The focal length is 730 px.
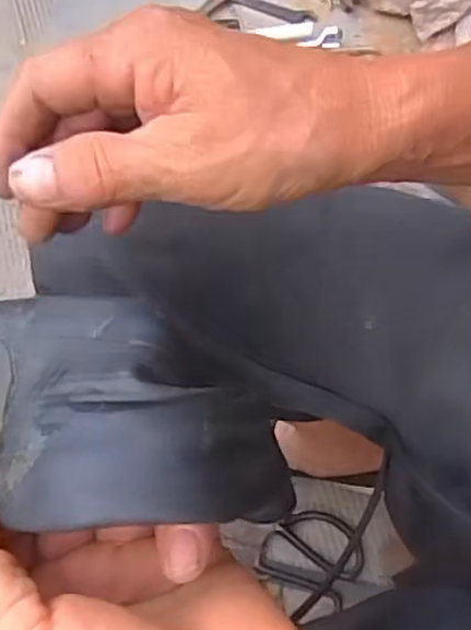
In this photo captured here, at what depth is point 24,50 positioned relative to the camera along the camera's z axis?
1051mm

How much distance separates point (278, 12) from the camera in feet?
3.289

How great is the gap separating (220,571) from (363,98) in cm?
15.3

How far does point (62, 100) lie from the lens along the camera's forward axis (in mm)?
243

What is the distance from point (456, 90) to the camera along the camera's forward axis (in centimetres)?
24.4

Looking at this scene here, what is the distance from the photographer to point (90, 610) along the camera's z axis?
0.570 feet

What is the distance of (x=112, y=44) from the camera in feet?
0.764

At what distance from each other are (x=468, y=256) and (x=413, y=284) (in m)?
0.031

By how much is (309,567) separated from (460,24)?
67.6 centimetres

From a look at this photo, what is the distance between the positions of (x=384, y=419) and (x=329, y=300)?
0.266ft

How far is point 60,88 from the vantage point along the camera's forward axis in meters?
0.240

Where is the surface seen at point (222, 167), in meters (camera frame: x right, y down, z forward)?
(-0.003, -0.046, 0.229)

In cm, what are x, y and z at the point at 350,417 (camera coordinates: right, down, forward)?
(6.3, 5.5, 39.3)

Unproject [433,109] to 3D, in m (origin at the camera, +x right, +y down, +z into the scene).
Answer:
(0.067, -0.070, 0.241)

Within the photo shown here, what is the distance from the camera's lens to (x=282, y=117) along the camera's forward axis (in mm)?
228

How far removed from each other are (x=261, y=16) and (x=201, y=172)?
0.860 m

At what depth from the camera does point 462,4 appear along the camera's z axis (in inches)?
35.29
